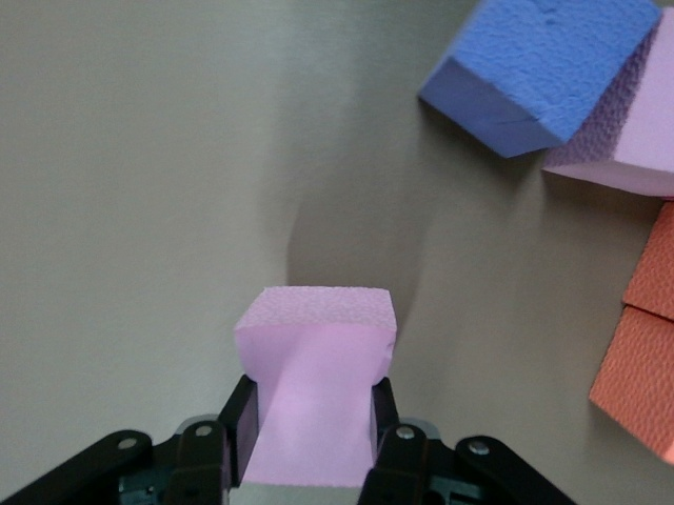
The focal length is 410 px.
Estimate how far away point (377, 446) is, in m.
0.125
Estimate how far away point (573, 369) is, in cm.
24.1
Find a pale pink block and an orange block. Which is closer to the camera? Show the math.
Pale pink block: pixel (314, 346), depth ≈ 14.5 cm
Orange block: pixel (633, 388), depth ≈ 21.6 cm
Depths: 14.5 < 21.6
Closer: pale pink block
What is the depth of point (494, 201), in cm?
22.5
